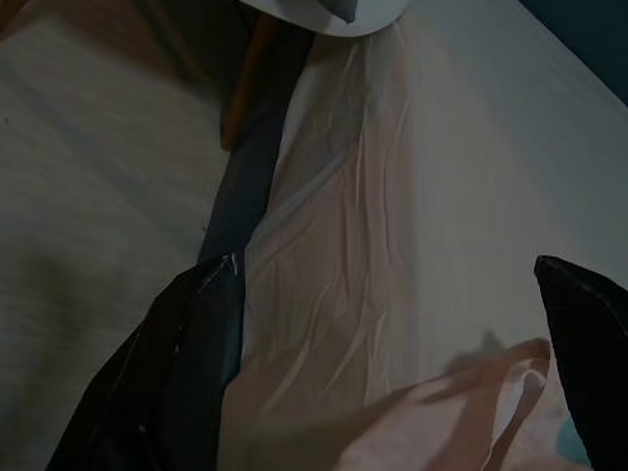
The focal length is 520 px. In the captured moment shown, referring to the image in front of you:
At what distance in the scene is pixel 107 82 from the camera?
0.842 metres

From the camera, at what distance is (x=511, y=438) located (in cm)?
37.2

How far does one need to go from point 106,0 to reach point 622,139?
1002 millimetres

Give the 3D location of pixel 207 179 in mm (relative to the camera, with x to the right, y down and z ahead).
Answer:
(-178, -97, 889)

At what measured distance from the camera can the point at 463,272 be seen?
18.87 inches

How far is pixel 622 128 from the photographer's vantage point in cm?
100.8

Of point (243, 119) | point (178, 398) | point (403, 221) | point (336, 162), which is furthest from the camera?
point (243, 119)

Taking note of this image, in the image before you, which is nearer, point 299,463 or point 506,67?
point 299,463

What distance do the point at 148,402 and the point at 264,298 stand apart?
502mm

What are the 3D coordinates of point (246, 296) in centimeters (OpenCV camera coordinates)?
(-7.4, 6.9, 60.1)

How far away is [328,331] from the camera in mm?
463

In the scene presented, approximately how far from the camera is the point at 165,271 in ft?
2.643

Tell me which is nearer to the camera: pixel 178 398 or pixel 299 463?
pixel 178 398

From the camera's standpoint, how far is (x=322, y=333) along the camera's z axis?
0.470 m

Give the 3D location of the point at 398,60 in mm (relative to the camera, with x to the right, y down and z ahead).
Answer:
(100, -201, 573)

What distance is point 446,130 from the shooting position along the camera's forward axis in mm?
556

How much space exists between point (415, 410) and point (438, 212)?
0.193 m

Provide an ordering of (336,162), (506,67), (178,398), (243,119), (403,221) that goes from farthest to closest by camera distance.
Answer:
(243,119) > (506,67) > (336,162) > (403,221) > (178,398)

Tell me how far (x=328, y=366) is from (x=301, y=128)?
0.338 metres

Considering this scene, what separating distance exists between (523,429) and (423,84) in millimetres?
369

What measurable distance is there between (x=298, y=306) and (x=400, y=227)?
0.430 ft

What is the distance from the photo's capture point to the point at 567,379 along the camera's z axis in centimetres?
9.9

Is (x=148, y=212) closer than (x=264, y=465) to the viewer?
No
